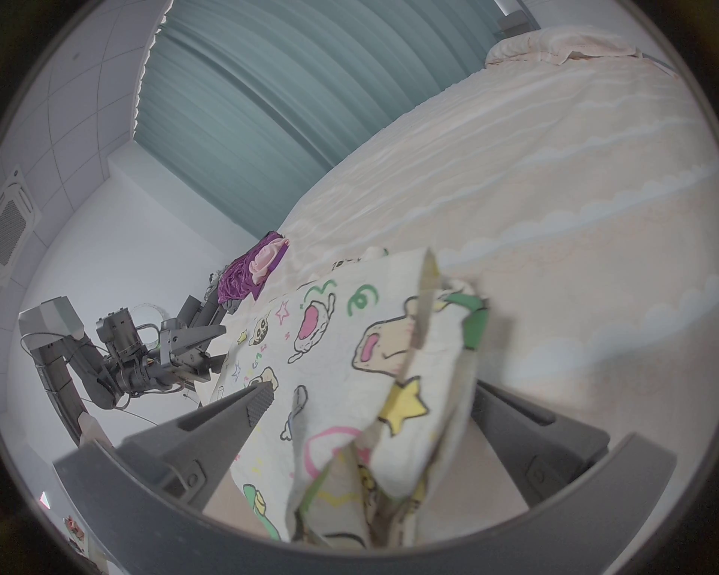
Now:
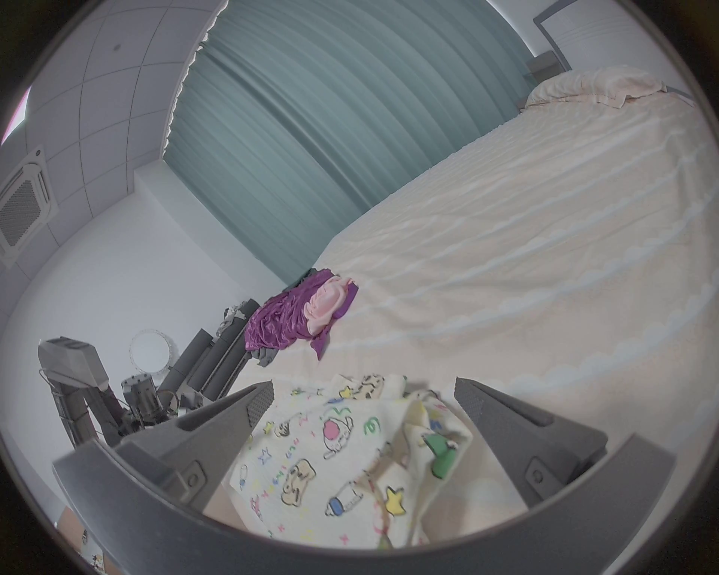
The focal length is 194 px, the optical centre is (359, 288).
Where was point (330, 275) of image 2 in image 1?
[276, 237]
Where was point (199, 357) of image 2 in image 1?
[191, 321]
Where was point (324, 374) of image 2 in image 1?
[254, 308]
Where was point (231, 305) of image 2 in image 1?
[215, 270]
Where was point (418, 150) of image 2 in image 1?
[379, 110]
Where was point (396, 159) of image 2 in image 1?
[358, 120]
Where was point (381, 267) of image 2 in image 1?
[303, 230]
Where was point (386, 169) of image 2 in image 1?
[349, 130]
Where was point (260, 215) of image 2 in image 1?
[234, 182]
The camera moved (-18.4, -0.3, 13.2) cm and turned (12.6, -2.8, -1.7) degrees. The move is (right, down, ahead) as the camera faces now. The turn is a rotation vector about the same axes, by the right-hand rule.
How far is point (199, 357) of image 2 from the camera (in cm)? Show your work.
Same point in image 1: (191, 321)
Lens distortion: too large to triangulate
Depth ≈ 157.9 cm
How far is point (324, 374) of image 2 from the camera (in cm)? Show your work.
Same point in image 1: (254, 308)
Lens distortion: too large to triangulate
Depth ≈ 30.7 cm
